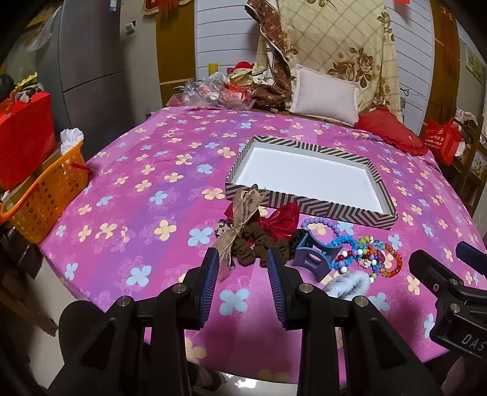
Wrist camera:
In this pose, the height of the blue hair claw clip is 6 cm.
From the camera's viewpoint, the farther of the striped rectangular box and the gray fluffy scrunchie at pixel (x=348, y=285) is the striped rectangular box.
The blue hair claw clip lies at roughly 19 cm from the camera.
